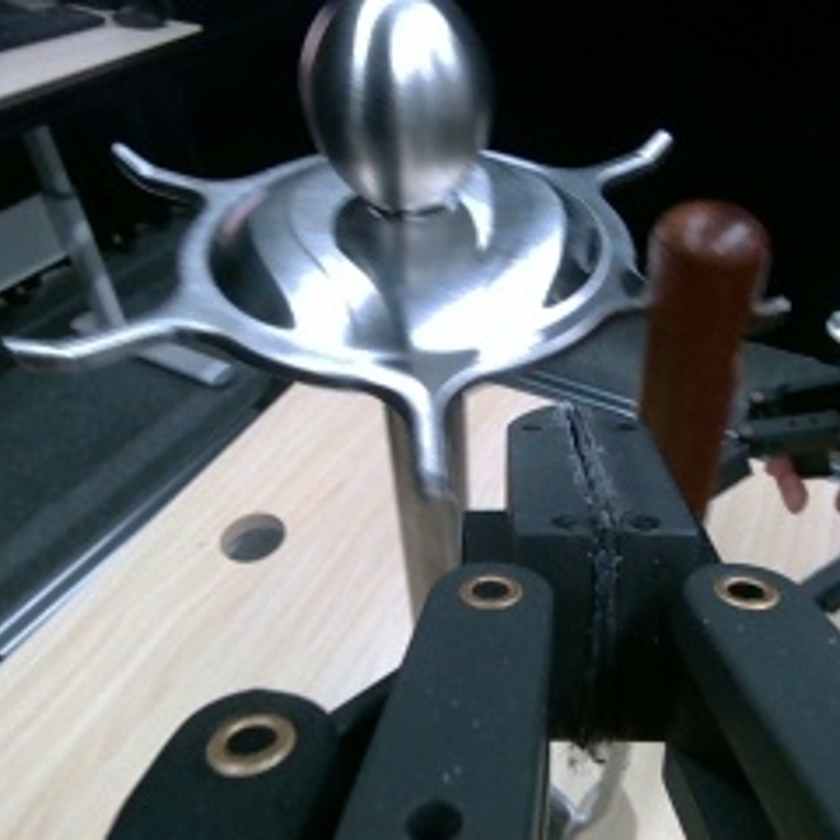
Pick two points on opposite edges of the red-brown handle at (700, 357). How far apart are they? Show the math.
Physical size ≈ 1.7 cm
Edge pixels: (646, 355), (740, 360)
Size in pixels = √((740 - 646)² + (360 - 355)²) = 94 px
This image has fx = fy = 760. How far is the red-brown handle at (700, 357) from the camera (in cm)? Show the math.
Distance from the camera = focal length × physical size / size in pixels = 760 × 1.7 / 94 = 13.7 cm
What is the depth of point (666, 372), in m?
0.145
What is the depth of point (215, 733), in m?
0.055
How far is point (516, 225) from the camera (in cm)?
13.7
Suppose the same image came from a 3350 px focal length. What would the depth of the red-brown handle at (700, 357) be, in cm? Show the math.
Distance from the camera = focal length × physical size / size in pixels = 3350 × 1.7 / 94 = 60.6 cm
